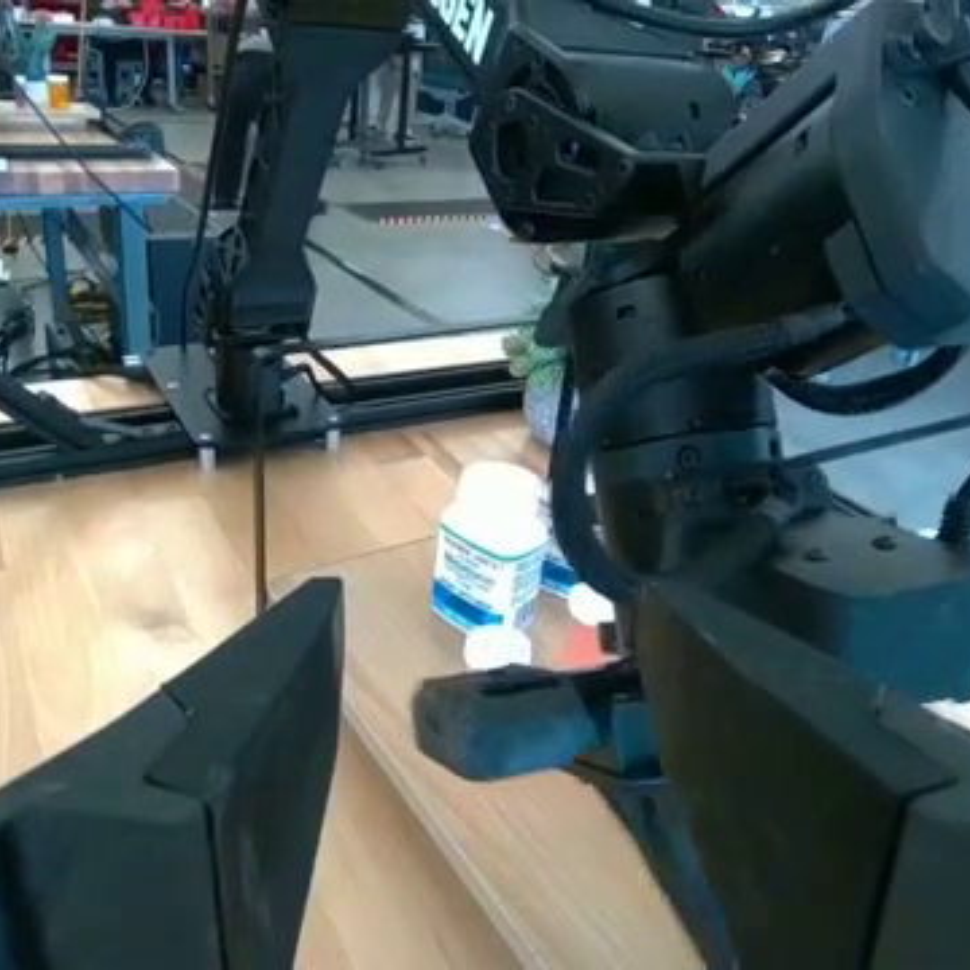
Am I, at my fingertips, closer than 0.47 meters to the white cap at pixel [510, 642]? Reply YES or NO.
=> YES.
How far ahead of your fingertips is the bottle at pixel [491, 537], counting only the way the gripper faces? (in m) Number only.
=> 0.290
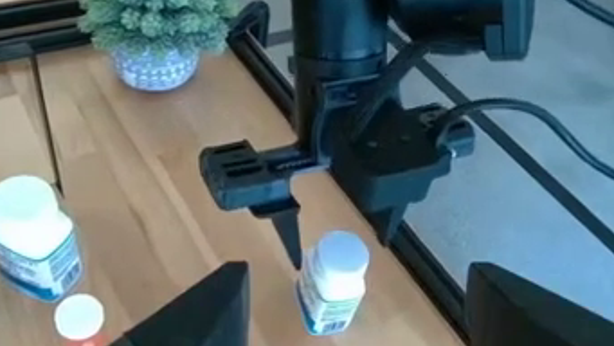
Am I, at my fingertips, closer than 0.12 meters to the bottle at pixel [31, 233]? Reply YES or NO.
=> NO.
